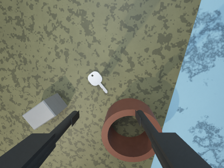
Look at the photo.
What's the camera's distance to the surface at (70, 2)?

Around 18.2 cm.

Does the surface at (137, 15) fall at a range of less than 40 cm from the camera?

yes

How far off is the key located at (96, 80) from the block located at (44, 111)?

Best guess: 10.2 cm.

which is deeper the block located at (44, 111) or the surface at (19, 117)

the surface at (19, 117)

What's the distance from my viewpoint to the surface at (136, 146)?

20.1 cm or so.

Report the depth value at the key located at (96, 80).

It's 20.5 cm away.

